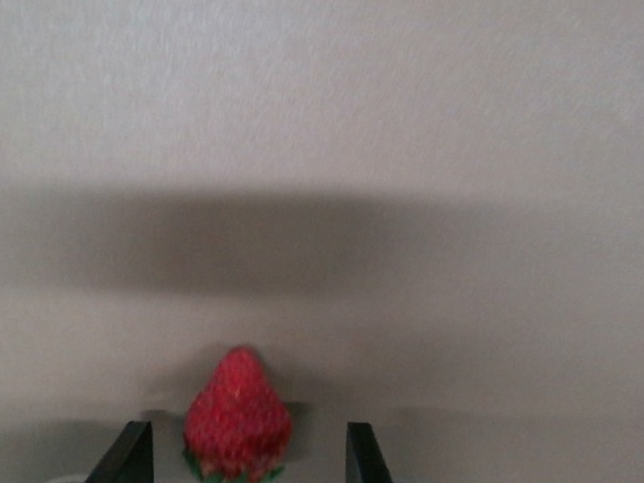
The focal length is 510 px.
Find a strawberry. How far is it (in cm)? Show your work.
Position in the image: (237, 432)
Edges: (208, 382), (263, 478)
Size in pixels = √((263 − 208)² + (478 − 382)²) = 111 px
Physical size ≈ 3.3 cm
Distance = focal length × physical size / size in pixels = 510 × 3.3 / 111 = 15.2 cm
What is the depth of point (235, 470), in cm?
14.6
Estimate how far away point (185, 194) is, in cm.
14.5
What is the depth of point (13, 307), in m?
0.15
